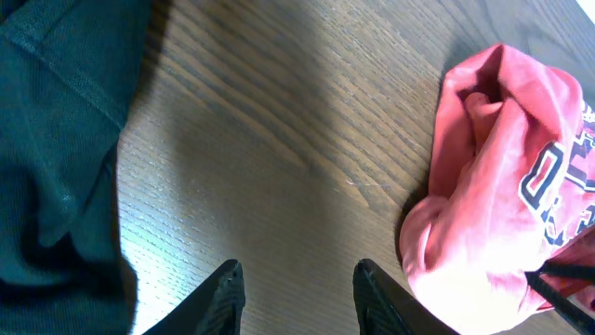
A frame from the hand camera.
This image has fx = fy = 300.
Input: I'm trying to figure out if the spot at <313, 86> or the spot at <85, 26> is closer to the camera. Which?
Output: The spot at <85, 26>.
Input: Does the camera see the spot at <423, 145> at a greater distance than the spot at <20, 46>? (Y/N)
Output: Y.
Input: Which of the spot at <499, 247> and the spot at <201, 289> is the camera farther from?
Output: The spot at <499, 247>.
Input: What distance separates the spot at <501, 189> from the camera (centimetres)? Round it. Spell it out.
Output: Twenty centimetres.
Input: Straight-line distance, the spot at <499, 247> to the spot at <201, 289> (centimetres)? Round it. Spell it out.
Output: Twenty centimetres.
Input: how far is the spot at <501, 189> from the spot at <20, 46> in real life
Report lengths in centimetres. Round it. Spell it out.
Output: Twenty-seven centimetres.
